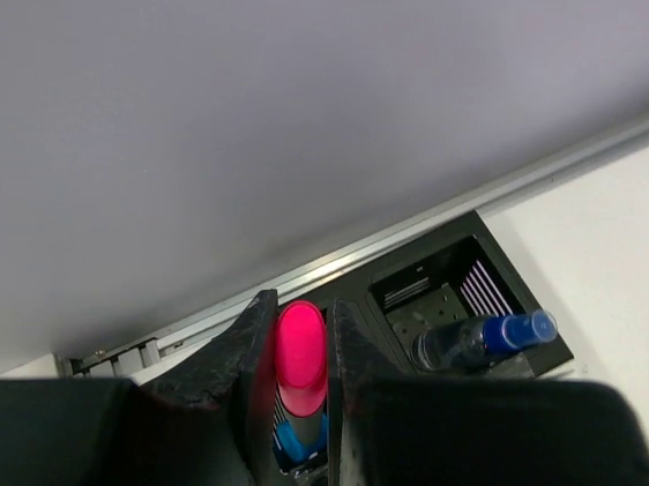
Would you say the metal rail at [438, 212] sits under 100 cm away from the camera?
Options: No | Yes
Yes

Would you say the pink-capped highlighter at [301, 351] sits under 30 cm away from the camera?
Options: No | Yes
Yes

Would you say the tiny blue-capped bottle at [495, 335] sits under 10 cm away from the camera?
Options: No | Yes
No

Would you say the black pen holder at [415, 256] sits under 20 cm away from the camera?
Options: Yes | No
No

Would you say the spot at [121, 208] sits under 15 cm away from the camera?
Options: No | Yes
No

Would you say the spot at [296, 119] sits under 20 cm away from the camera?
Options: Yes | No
No

